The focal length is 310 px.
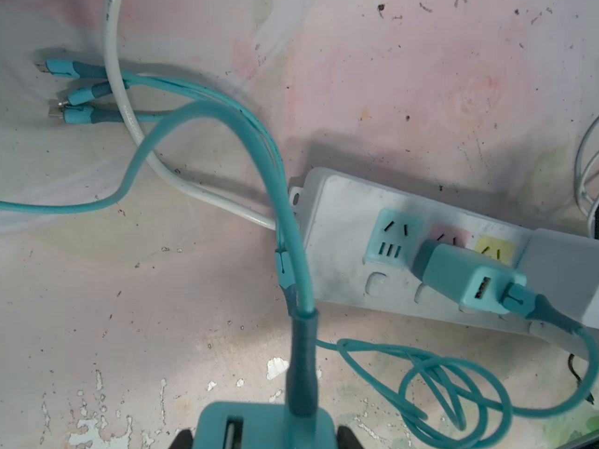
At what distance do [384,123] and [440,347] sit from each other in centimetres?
19.7

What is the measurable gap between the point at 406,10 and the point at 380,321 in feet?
0.671

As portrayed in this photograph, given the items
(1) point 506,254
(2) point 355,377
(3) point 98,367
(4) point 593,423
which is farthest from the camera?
(4) point 593,423

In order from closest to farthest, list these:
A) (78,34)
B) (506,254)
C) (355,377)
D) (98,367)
(78,34) < (98,367) < (506,254) < (355,377)

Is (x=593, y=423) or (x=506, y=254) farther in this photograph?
(x=593, y=423)

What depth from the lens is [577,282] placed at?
219mm

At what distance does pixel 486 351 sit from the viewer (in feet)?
1.033

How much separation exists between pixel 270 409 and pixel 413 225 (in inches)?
6.35

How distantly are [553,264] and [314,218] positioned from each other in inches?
6.71

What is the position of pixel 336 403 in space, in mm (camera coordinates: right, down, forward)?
(32, 150, 272)

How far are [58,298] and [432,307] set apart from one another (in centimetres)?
25.7

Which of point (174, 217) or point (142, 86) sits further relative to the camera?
point (174, 217)

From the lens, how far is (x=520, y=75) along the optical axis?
249 mm

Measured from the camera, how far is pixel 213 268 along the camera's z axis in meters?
0.208

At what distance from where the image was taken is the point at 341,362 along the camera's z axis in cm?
26.3

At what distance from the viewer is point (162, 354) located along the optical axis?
21.0cm

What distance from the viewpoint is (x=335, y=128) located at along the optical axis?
0.699ft

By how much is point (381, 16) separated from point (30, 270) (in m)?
0.256

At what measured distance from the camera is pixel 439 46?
0.224m

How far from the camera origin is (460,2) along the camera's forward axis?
0.726 feet

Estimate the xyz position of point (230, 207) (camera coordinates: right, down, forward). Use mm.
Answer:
(-45, -9, 194)

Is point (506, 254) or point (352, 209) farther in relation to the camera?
point (506, 254)

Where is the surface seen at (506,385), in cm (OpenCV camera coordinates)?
(21.2, 15.8, 33.8)
